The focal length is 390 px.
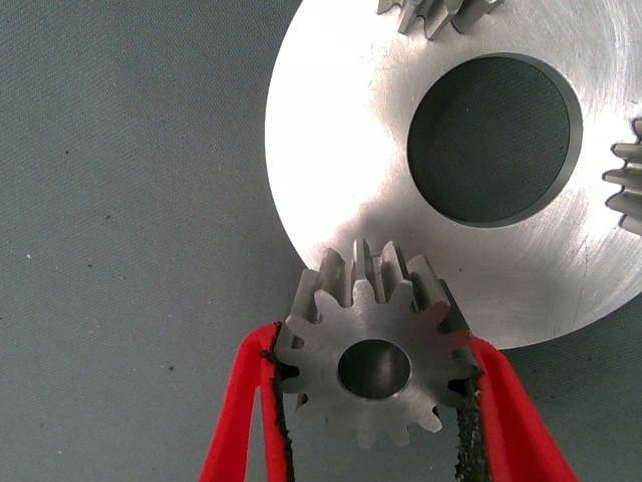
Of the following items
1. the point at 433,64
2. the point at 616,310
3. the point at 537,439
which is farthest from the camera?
the point at 616,310

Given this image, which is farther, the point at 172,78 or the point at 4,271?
the point at 4,271

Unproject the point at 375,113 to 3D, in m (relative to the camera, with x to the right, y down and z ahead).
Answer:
(0.014, -0.038, 0.114)

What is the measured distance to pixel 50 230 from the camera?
139 mm

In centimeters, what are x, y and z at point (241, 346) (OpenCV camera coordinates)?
(-1.8, 2.2, 8.3)

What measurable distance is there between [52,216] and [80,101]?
0.042 metres

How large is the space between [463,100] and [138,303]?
13.2 centimetres

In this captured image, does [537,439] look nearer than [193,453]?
Yes

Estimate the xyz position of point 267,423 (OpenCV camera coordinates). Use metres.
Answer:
(-0.011, 0.033, 0.072)

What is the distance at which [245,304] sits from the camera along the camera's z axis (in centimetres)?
14.2

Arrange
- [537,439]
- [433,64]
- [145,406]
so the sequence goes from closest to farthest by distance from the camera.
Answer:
1. [537,439]
2. [433,64]
3. [145,406]

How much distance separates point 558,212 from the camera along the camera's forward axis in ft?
0.387

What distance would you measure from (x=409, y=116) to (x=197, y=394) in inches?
5.10

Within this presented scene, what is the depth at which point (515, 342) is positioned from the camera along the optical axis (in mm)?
132

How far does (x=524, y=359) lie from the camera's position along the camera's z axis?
0.141 meters

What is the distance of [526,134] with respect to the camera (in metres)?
0.119

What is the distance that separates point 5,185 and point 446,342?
154 mm

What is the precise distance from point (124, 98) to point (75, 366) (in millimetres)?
107

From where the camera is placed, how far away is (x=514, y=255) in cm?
12.3

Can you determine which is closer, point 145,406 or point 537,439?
point 537,439

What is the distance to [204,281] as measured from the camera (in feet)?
0.461

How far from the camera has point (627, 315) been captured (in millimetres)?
132

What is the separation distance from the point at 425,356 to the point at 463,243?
5.5 cm
